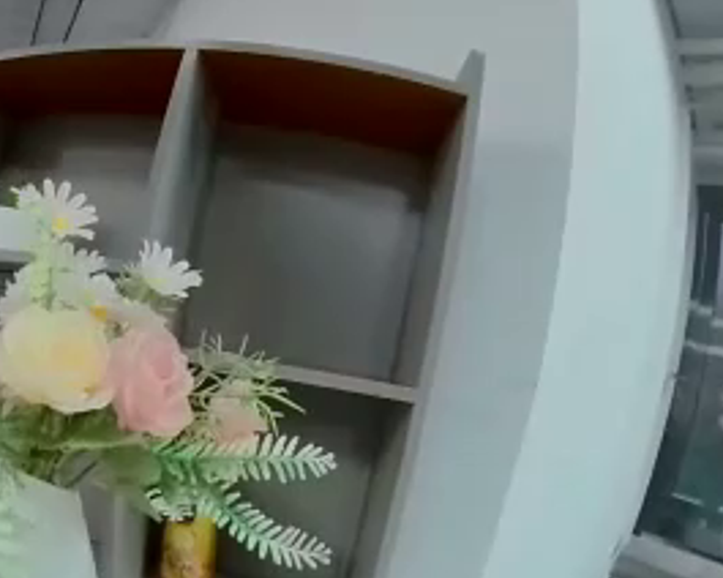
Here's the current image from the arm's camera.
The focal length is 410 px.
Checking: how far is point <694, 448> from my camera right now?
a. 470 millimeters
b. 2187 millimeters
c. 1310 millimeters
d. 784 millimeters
b

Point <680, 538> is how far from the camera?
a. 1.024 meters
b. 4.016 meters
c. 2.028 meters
c

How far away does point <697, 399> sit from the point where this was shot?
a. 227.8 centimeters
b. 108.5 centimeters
a

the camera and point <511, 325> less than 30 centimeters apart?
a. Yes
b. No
b

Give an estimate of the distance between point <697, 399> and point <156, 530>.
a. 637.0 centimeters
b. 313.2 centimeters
b

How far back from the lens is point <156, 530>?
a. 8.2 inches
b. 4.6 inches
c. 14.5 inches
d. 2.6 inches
c

